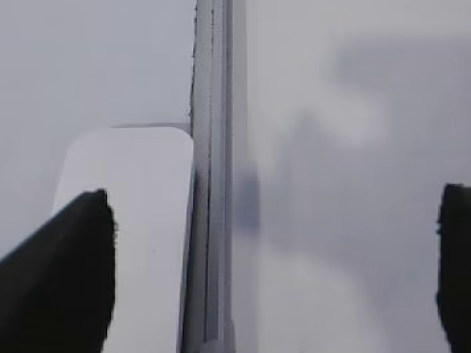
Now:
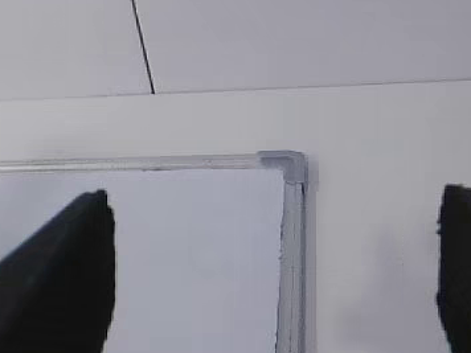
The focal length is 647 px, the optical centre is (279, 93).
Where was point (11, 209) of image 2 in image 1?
out of view
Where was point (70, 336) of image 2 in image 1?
on the gripper
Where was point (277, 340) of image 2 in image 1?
[197, 16]
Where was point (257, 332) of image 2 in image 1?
[172, 9]
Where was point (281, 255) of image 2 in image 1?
out of view
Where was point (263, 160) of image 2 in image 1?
out of view
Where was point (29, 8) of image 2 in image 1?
out of view
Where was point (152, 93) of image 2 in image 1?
out of view
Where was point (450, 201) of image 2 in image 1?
on the gripper
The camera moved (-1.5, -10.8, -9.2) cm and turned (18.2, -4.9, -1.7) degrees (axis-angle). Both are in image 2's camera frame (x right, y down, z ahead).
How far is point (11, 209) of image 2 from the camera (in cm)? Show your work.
Same point in image 1: out of view, so can't triangulate
Depth ≈ 63.6 cm
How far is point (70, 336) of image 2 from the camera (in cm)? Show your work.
Same point in image 1: it moves with the camera, so can't triangulate
Depth ≈ 9.8 cm
